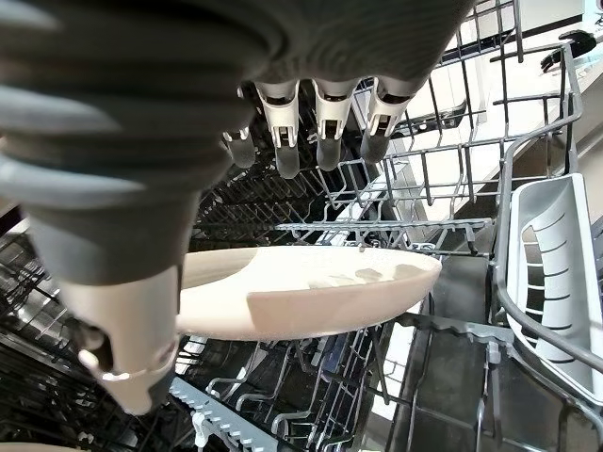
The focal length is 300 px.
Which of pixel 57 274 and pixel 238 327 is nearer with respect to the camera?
pixel 57 274

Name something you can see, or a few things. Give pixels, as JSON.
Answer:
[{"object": "grey plastic basket", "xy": [546, 253]}, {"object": "plate", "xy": [311, 298]}, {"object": "black wire rack", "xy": [395, 201]}]

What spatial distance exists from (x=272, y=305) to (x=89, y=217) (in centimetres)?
10.3

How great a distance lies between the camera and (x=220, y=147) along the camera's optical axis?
6.3cm

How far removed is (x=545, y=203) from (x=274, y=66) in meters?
0.307

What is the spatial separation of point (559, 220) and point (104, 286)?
0.325 m

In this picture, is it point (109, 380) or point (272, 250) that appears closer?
point (109, 380)

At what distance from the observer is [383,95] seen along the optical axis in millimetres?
119

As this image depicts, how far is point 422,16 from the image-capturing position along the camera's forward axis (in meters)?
0.069

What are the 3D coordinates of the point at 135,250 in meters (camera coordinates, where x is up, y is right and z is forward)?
(-0.002, -0.032, 0.063)

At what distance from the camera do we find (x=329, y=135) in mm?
170

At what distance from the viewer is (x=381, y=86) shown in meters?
0.107

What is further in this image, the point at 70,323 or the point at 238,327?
the point at 238,327

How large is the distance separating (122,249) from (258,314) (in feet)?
0.316

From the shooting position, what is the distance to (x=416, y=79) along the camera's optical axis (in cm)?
9.3

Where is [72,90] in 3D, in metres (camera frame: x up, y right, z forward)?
(0.022, -0.032, 0.044)

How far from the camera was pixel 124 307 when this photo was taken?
75mm

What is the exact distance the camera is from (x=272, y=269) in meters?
0.321
